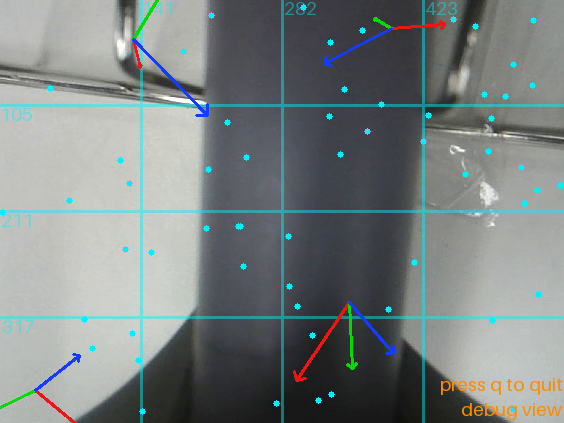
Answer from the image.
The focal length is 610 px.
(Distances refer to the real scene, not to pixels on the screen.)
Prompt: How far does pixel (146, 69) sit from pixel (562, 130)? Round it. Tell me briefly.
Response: The Euclidean distance from pixel (562, 130) to pixel (146, 69) measures 13 centimeters.

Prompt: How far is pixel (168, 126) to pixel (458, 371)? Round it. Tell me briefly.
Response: The distance from pixel (168, 126) to pixel (458, 371) is 13 centimeters.

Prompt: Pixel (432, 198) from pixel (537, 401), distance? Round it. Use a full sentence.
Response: The real-world distance between pixel (432, 198) and pixel (537, 401) is approximately 9 centimeters.

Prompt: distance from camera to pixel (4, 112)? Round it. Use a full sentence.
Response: From the viewpoint of this photo, pixel (4, 112) is 21 centimeters away.

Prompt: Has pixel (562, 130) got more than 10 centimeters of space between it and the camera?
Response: Yes

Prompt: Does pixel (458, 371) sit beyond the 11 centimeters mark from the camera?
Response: Yes

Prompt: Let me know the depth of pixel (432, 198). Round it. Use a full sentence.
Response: From the viewpoint of this photo, pixel (432, 198) is 20 centimeters away.

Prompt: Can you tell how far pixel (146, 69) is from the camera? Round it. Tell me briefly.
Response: The picture puts pixel (146, 69) at a depth of 20 centimeters.

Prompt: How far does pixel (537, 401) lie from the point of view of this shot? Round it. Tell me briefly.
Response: The range from the camera to pixel (537, 401) is 22 centimeters.

